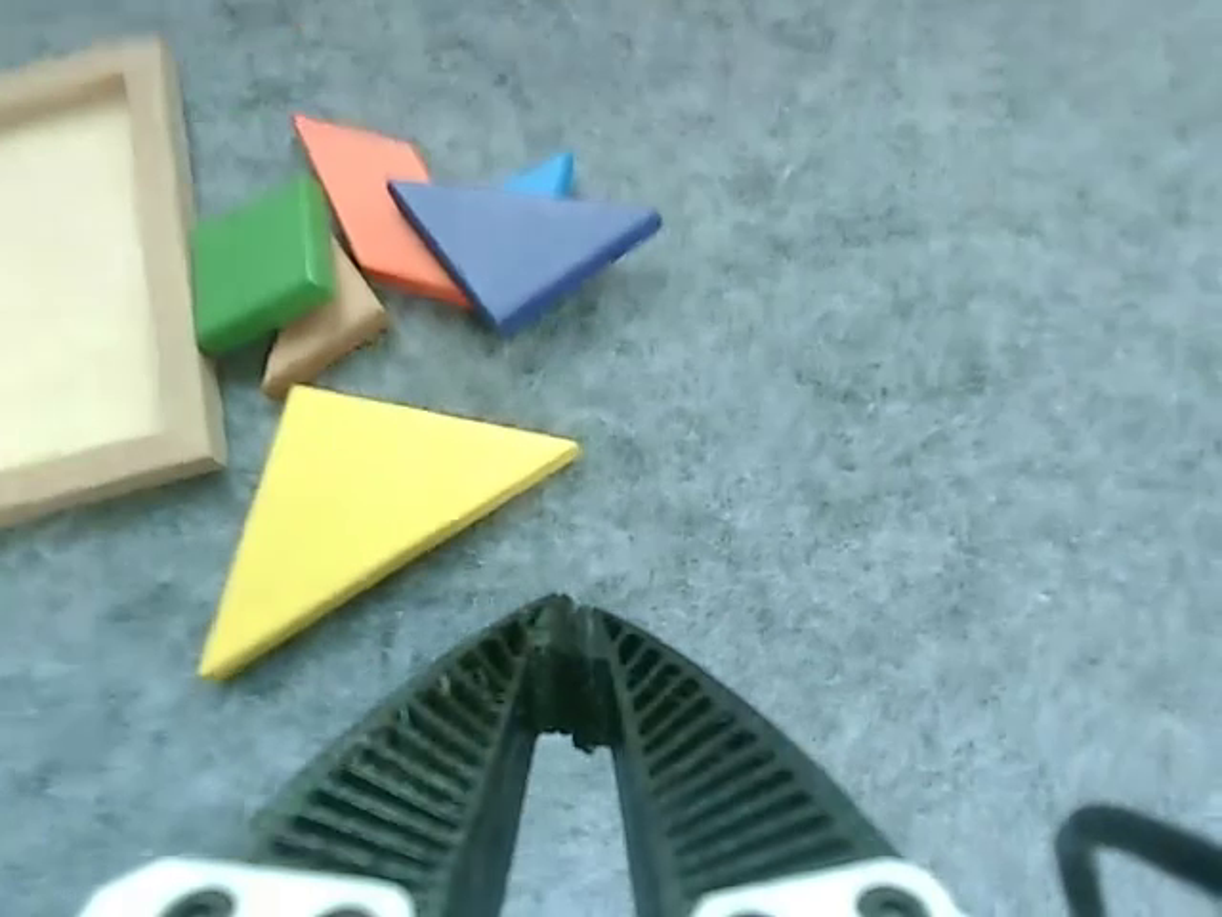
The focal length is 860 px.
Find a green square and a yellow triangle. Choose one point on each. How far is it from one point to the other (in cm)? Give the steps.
Green square: pixel (258, 258), depth: about 20.2 cm
Yellow triangle: pixel (356, 495), depth: about 19.2 cm
Offset in the image plane: about 6.1 cm
Depth offset = 20.2 - 19.2 = 1.0 cm
Total distance = sqrt(offset in the image plane^2 + depth offset^2) = sqrt(6.1^2 + 1.0^2) = 6.2 cm
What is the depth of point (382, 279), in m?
0.214
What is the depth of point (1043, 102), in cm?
23.1
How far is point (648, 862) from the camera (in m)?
0.083
